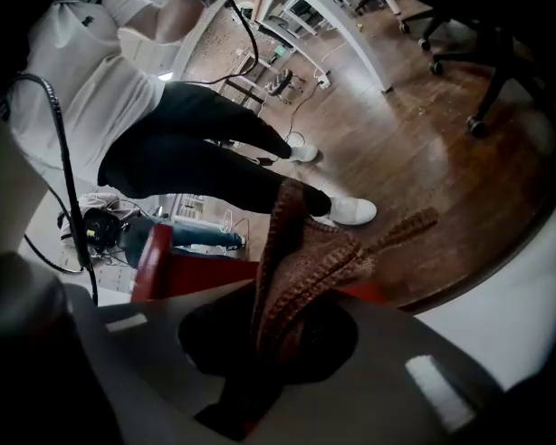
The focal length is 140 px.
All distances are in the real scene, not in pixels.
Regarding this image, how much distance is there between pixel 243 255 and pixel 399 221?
3.381ft

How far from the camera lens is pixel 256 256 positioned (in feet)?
3.071

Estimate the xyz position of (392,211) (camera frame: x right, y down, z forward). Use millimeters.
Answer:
(367, -32, 365)

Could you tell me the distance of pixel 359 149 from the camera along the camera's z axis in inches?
19.11

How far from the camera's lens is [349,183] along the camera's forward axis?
504 millimetres

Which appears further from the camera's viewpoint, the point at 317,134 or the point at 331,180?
the point at 317,134

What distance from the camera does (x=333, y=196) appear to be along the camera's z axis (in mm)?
554

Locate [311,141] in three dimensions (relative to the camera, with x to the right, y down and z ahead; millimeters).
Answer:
(200, -481, 733)

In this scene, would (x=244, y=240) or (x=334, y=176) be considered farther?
(x=244, y=240)

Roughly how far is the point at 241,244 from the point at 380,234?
0.974 metres

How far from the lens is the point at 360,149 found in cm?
48.2

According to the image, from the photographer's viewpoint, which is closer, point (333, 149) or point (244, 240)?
point (333, 149)

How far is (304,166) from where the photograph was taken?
2.415 feet

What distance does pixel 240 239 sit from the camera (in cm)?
110.8

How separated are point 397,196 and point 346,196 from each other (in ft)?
0.630

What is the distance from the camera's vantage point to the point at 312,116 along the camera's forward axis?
30.25 inches

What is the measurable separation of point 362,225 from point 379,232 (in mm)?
65
